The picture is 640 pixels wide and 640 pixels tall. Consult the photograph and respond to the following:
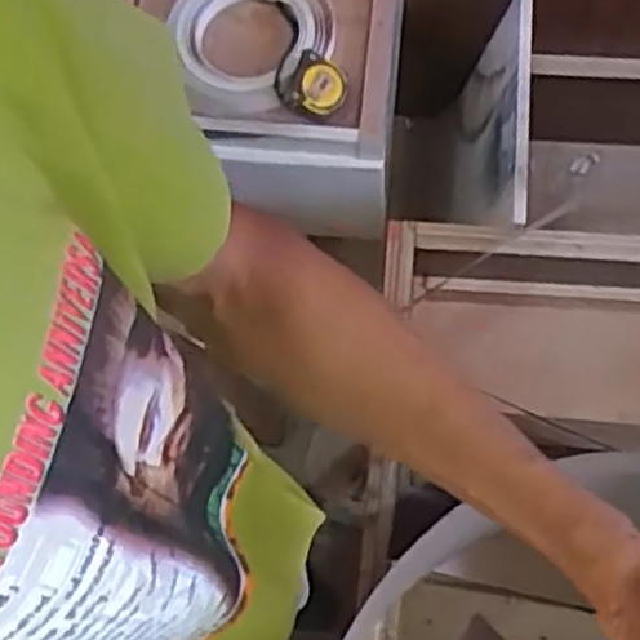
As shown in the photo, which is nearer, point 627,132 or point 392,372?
point 392,372

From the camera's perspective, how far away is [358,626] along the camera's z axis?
0.971m

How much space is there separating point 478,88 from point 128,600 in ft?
4.418

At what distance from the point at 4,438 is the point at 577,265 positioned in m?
1.049

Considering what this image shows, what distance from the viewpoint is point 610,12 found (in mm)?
1475

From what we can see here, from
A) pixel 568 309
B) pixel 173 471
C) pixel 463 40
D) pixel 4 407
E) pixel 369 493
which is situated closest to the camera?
pixel 4 407

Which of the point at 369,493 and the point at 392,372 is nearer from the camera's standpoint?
the point at 392,372

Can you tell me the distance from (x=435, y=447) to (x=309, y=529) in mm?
132

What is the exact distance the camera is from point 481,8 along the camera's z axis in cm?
155.3

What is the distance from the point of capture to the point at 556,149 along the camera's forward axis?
1.736m

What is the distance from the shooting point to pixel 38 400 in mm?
250

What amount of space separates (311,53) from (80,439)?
2.881 ft

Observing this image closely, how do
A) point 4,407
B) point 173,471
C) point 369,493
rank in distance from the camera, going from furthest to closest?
point 369,493 → point 173,471 → point 4,407

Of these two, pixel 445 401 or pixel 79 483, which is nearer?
pixel 79 483

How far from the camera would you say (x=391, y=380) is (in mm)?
413

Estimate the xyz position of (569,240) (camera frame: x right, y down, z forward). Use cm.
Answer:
(32.5, -10.3, 116.3)

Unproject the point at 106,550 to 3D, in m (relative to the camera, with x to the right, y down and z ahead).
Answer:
(-0.067, 0.072, 0.284)

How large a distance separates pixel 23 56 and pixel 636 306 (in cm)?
115.6

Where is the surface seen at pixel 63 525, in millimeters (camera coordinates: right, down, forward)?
(-74, 60, 264)

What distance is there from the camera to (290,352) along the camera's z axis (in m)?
0.432

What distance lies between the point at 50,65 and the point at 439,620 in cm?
104.2

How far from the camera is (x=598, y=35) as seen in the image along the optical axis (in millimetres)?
1515

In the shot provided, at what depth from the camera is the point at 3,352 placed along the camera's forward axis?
0.238 metres
